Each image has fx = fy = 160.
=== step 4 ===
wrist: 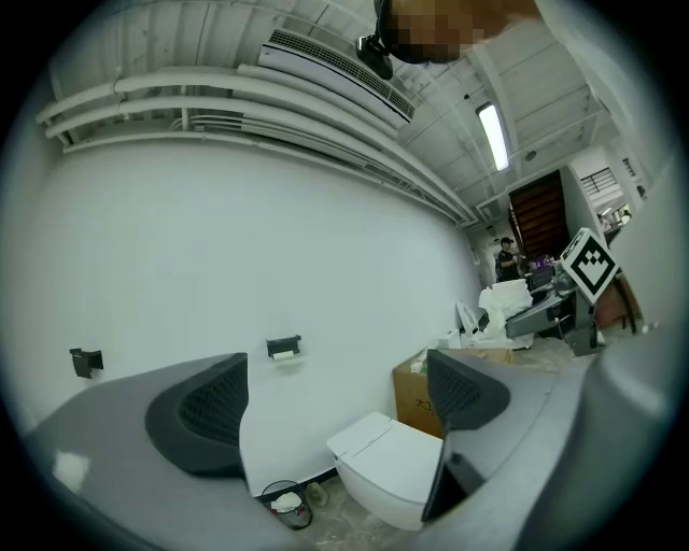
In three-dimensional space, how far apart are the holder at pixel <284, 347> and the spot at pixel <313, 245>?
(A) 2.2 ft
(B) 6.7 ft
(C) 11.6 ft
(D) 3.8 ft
(A)

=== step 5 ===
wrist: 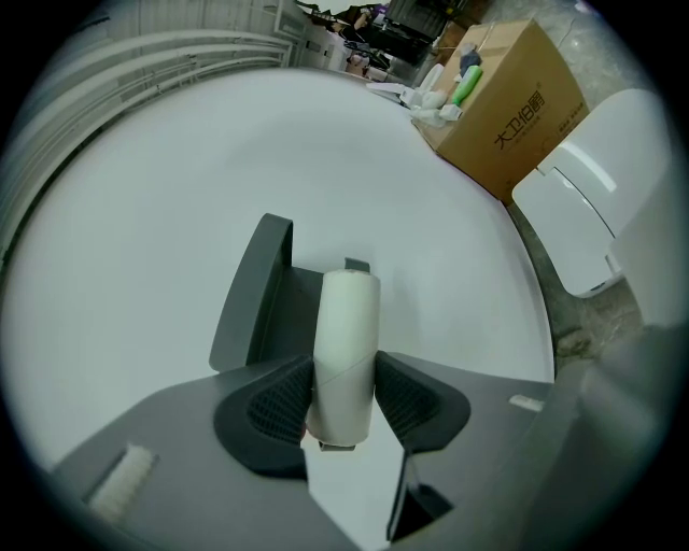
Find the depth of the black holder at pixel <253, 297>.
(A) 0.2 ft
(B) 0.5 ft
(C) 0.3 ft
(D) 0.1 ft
(C)

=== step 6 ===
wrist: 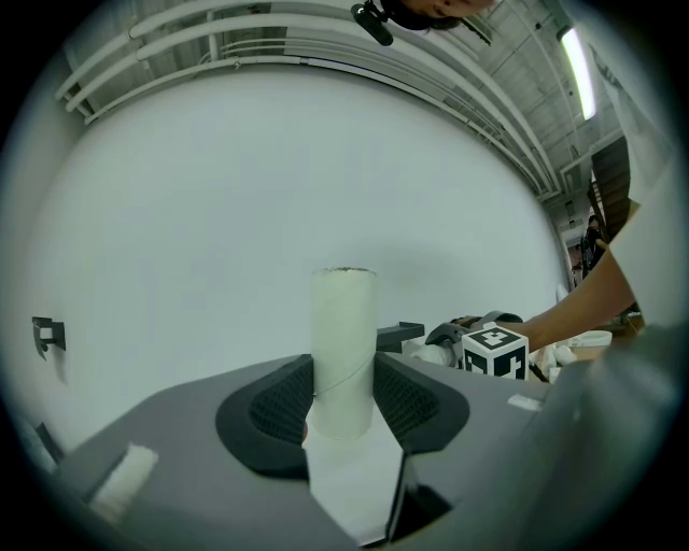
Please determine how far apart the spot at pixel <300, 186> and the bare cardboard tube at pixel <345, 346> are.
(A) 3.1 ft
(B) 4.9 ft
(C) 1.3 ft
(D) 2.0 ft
(C)

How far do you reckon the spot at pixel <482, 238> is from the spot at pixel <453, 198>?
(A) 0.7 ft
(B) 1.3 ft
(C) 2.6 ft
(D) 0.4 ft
(A)

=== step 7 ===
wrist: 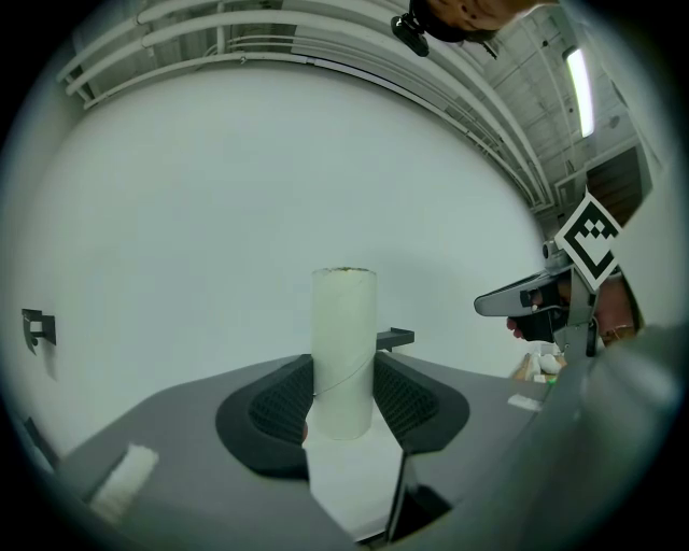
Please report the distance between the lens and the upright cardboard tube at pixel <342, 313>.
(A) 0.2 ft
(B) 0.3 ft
(B)

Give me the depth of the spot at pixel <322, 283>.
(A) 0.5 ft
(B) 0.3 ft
(B)

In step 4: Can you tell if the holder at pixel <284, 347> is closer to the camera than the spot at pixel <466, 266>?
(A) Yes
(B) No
(A)

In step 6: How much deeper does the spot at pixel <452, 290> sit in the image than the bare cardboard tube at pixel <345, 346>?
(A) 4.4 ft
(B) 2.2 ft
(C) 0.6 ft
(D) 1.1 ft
(D)

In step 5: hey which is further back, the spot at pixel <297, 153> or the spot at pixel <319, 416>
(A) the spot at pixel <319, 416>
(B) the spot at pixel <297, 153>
(B)

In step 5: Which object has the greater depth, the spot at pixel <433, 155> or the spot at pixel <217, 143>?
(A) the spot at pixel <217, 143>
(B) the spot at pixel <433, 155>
(B)

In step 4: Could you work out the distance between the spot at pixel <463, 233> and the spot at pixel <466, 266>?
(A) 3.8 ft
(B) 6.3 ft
(A)

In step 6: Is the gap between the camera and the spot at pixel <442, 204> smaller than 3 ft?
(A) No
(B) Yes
(B)

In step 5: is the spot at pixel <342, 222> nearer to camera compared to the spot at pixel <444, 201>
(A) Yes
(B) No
(A)

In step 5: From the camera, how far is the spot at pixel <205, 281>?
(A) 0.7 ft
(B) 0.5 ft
(B)

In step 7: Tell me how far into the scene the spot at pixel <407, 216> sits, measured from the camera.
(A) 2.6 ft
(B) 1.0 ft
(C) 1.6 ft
(C)

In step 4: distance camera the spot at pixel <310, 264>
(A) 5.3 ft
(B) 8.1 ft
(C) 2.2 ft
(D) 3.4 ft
(D)

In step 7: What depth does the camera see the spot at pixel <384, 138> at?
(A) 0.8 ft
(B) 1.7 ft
(B)

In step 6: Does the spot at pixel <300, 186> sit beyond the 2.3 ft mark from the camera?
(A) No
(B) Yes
(A)

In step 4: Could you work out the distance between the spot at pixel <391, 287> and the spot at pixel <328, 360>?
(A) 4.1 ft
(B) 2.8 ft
(B)

